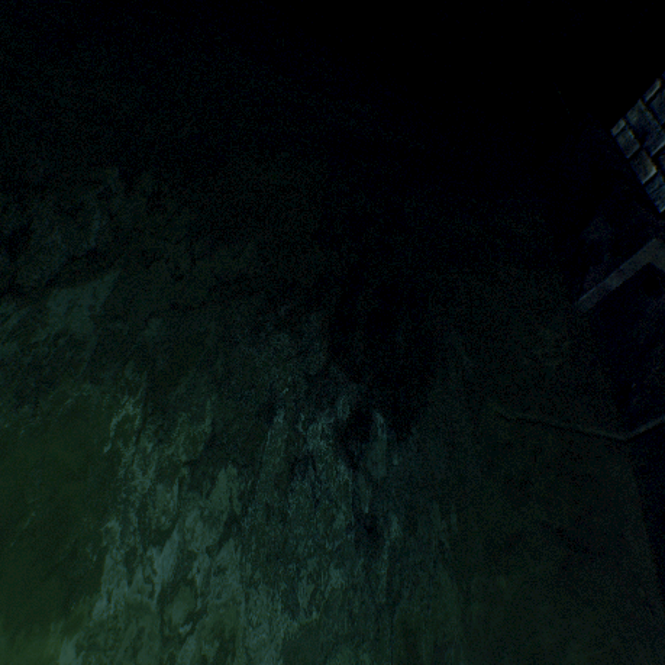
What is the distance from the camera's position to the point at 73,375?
119cm

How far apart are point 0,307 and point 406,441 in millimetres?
1230

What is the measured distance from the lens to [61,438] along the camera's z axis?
1.09 meters

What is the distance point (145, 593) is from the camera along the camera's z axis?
962 millimetres

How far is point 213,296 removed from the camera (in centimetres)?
154

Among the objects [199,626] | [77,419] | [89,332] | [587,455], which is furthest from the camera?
[587,455]

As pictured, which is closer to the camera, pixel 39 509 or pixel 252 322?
pixel 39 509

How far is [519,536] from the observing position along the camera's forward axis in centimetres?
126

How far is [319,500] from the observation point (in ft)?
4.09

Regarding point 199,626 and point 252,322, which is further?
point 252,322

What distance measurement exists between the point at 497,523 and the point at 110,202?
63.1 inches

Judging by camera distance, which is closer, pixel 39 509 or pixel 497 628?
pixel 39 509

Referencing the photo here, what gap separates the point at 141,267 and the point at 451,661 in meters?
1.38

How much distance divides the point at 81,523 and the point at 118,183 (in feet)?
3.92

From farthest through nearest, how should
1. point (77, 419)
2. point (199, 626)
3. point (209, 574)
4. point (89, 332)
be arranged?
point (89, 332) → point (77, 419) → point (209, 574) → point (199, 626)

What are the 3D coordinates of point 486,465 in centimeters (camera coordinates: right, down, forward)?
(46, 40, 138)

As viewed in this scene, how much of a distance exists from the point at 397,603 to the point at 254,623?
380mm

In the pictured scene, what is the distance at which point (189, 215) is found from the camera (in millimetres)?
1722

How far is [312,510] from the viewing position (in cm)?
122

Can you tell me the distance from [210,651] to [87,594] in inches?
11.2

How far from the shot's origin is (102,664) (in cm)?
86

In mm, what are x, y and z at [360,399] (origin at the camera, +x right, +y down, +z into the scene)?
(89, 225, 1516)

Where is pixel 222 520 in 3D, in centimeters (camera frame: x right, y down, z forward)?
(-27, 47, 112)
